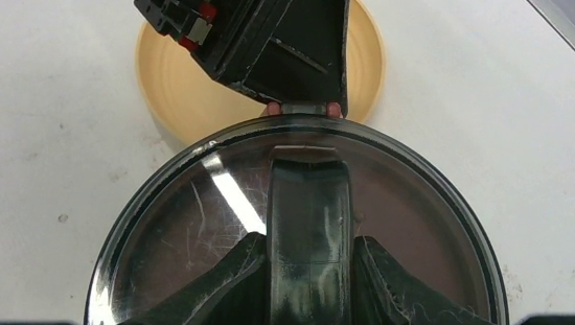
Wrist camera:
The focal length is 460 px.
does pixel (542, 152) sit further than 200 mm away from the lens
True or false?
true

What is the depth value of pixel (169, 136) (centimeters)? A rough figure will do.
roughly 37 cm

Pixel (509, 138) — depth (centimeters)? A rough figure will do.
roughly 38 cm

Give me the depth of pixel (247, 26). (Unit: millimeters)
roughly 166 mm

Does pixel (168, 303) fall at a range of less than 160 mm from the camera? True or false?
true

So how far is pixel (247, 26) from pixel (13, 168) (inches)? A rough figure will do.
roughly 11 in

